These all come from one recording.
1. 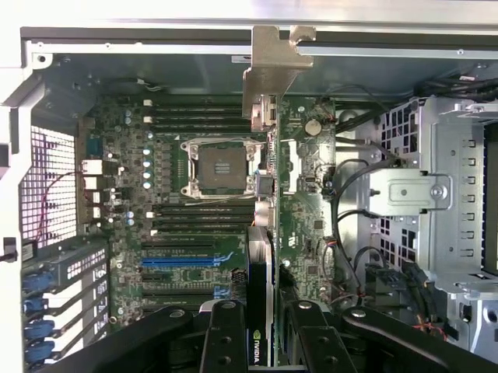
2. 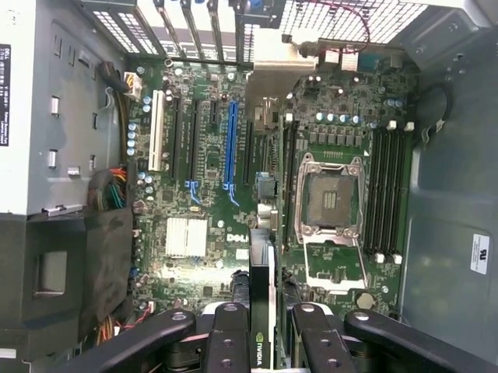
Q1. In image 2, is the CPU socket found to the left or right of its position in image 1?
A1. Right

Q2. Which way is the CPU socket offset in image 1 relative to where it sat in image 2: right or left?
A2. Left

